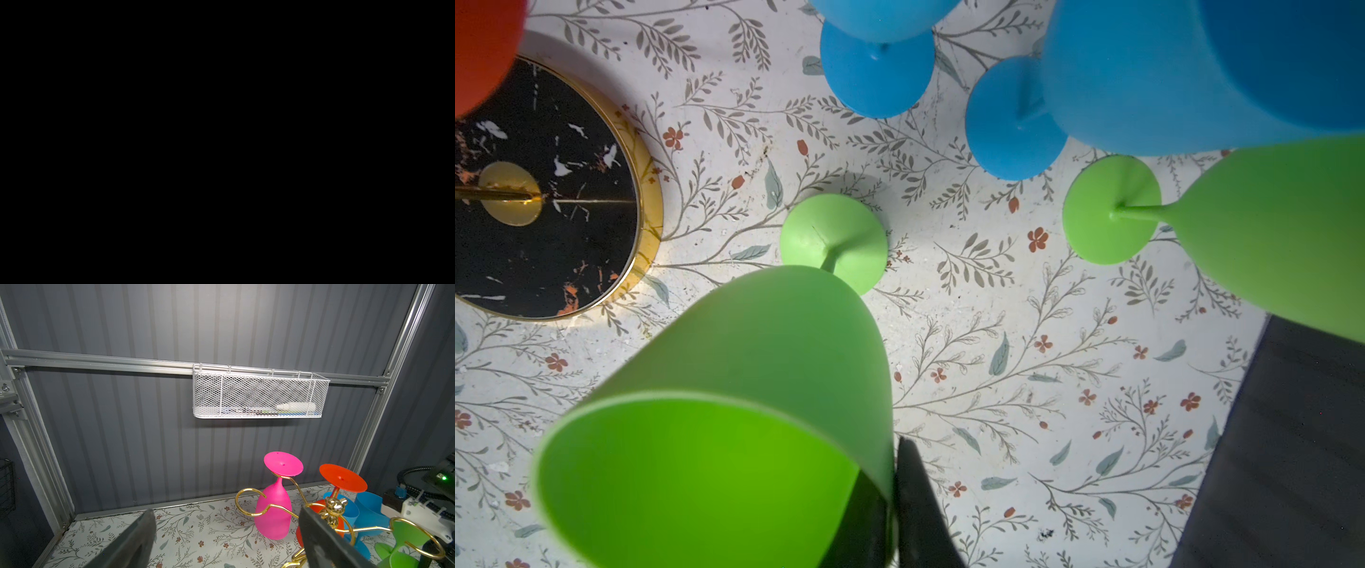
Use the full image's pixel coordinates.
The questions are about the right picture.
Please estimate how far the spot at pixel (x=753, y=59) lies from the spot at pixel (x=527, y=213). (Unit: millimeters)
168 mm
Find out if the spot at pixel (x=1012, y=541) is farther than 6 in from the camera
Yes
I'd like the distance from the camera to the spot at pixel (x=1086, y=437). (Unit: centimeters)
27.5 cm
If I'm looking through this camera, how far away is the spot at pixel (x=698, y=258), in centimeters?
22.9 cm
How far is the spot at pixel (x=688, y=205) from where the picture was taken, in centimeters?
22.2 cm
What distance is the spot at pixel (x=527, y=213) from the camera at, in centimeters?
19.8 cm
